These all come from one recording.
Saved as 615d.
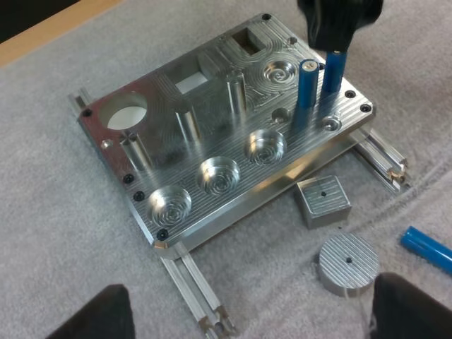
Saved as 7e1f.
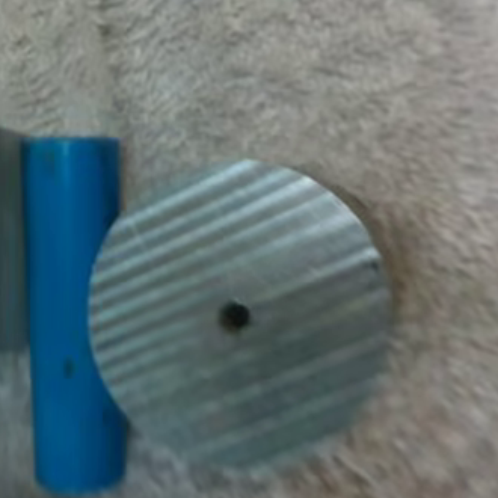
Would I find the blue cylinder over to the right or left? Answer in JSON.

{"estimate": "left"}

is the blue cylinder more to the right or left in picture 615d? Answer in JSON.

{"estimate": "right"}

